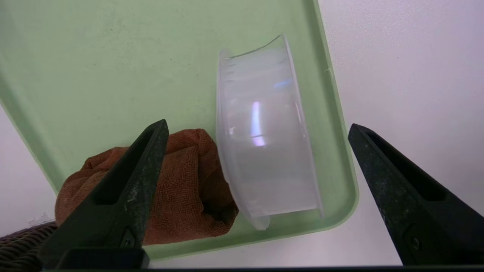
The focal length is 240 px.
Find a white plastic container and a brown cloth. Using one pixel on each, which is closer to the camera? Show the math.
White plastic container: at (262, 137), depth ≈ 10.0 cm
Brown cloth: at (194, 208), depth ≈ 15.3 cm
Comparison: 10.0 < 15.3
Closer: white plastic container
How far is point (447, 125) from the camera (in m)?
0.18
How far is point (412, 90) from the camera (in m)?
0.18
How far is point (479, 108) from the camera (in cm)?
17.8
